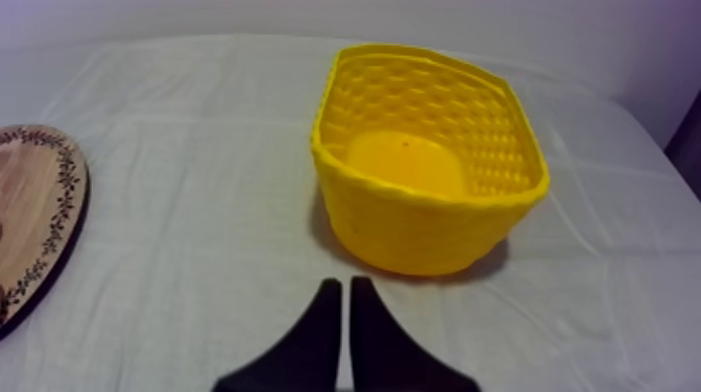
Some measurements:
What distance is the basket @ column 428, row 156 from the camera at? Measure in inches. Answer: approximately 17 in
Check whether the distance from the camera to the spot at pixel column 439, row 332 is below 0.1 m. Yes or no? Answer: no
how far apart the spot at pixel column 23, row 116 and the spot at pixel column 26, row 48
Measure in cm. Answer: approximately 26 cm
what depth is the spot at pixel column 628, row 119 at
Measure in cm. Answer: approximately 65 cm
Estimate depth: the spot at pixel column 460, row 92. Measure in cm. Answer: approximately 41 cm
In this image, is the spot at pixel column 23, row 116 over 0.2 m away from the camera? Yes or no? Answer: yes
